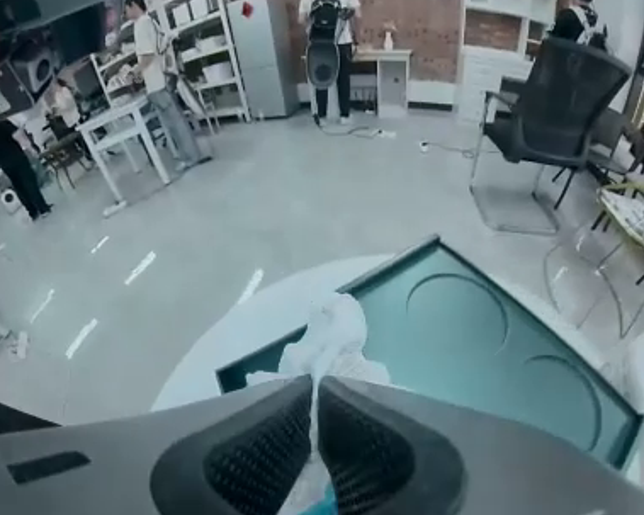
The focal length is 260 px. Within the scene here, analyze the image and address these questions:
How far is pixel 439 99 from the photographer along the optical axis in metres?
3.000

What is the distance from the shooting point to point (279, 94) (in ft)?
10.064

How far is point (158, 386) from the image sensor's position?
3.162 feet

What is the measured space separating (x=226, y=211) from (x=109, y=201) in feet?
5.713

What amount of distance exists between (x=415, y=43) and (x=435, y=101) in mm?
818

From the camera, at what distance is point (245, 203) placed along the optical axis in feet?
6.163

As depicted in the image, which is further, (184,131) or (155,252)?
(184,131)

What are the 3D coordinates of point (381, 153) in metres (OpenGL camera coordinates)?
(0.547, 0.944, -2.215)

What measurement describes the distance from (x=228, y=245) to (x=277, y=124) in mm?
2310

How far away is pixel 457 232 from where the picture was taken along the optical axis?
1.424 metres

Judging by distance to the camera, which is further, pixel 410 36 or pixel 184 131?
pixel 410 36

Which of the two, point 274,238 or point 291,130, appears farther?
point 291,130

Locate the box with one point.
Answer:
[497, 339]

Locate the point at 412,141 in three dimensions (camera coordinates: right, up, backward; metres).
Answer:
(0.900, 1.143, -2.347)

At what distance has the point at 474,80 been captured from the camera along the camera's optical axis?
2.248 m

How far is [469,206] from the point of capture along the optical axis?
61.89 inches

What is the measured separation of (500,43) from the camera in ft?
7.155

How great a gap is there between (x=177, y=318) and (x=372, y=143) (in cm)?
225.0
